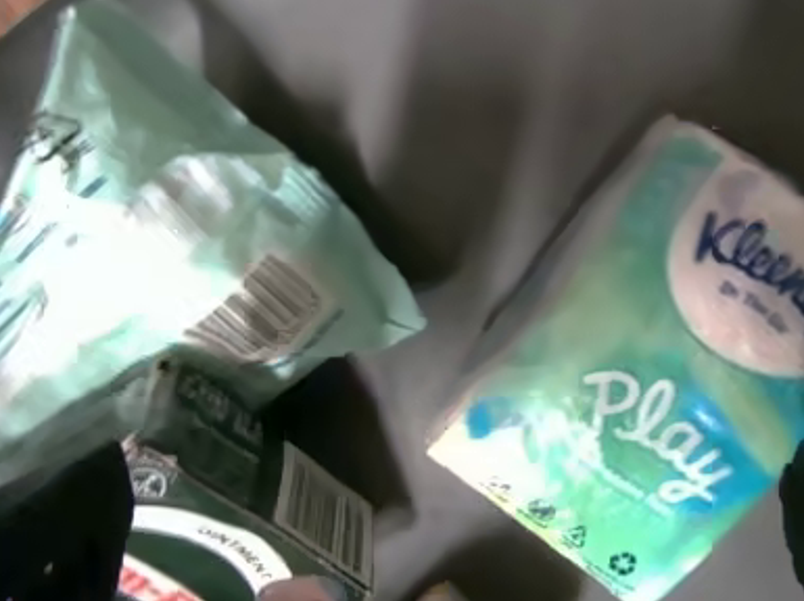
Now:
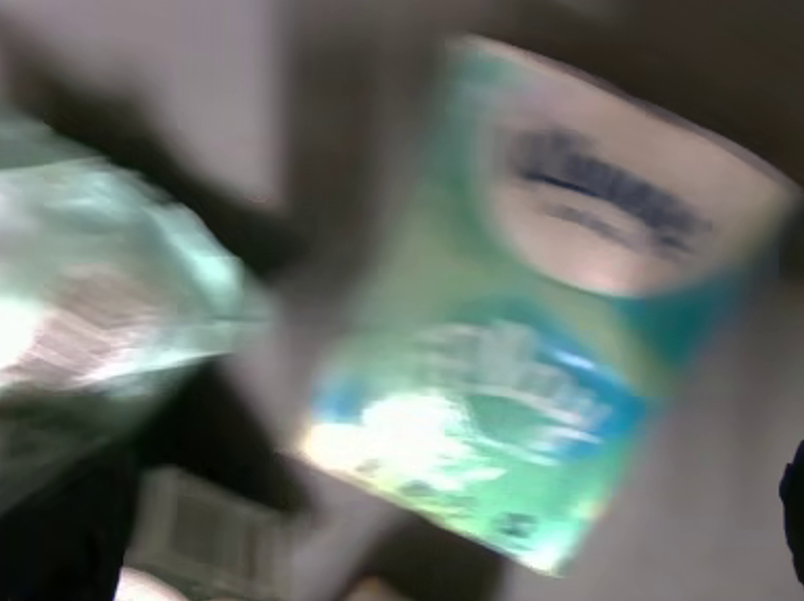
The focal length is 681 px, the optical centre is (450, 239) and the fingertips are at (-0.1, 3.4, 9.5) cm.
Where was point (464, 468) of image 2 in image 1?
[587, 501]
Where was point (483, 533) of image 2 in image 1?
[585, 564]
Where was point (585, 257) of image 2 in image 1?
[742, 334]
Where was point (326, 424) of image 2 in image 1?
[463, 436]
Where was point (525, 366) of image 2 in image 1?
[665, 419]
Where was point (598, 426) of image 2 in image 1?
[716, 485]
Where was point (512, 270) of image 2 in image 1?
[673, 333]
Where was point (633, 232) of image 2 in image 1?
[790, 318]
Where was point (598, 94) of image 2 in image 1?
[781, 189]
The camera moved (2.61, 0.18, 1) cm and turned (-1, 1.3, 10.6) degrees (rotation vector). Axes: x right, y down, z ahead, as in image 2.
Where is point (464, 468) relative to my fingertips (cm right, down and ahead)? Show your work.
In image 1: (587, 501)
Lens distortion: small
Without the rotation = (587, 501) rotated by (1, -1.3, -10.6) degrees = (614, 458)
Disparity in x = 614 - 464 = 150 px
Pixels from centre = 614 - 450 = 164 px
Depth = (focal length * move right - pixels from centre * move ahead) / disparity = (681 * 2.61 - 164 * 1) / 150 = (1777.41 - 164) / 150 = 1613.41 / 150 = 10.8 cm
Right of the camera = (x - centre x) * depth / focal length = (464 - 450) * 10.8 / 681 = 0.2 cm
Down from the camera = (y - centre y) * depth / focal length = (468 - 239) * 10.8 / 681 = 3.6 cm
Offset = (right, down, depth) - fingertips = (0.2, 3.6, 10.8) - (-0.1, 3.4, 9.5) = (0.3, 0.2, 1.3) cm
Is that point where the fingertips would close? maybe
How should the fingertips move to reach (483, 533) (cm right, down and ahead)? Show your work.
In image 1: (585, 564)
Lens distortion: small
Without the rotation = (585, 564) rotated by (1, -1.3, -10.6) degrees = (624, 520)
Disparity in x = 624 - 483 = 141 px
Pixels from centre = 624 - 450 = 174 px
Depth = (focal length * move right - pixels from centre * move ahead) / disparity = (681 * 2.61 - 174 * 1) / 141 = (1777.41 - 174) / 141 = 1603.41 / 141 = 11.4 cm
Right of the camera = (x - centre x) * depth / focal length = (483 - 450) * 11.4 / 681 = 0.6 cm
Down from the camera = (y - centre y) * depth / focal length = (533 - 239) * 11.4 / 681 = 4.9 cm
Offset = (right, down, depth) - fingertips = (0.6, 4.9, 11.4) - (-0.1, 3.4, 9.5) = (0.7, 1.5, 1.9) cm
Is that point where the fingertips would close? no
